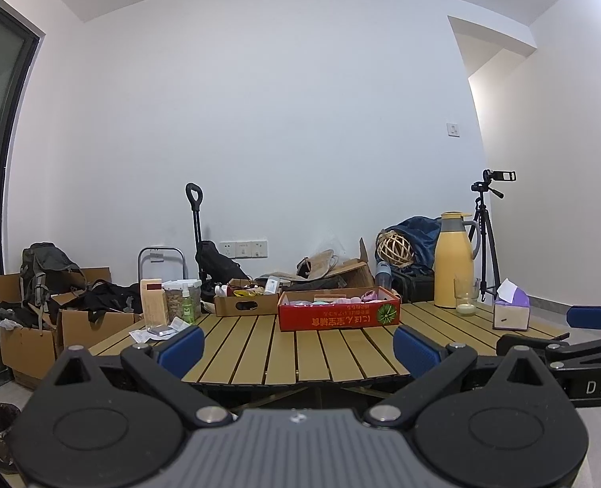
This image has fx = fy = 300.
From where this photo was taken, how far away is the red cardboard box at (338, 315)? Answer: 29.4 inches
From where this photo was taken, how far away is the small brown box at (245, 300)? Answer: 36.6 inches
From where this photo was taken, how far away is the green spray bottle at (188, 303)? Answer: 33.0 inches
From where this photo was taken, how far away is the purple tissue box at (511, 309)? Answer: 22.1 inches
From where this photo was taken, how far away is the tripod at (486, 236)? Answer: 52.4 inches
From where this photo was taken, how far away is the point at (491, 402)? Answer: 2.1 inches
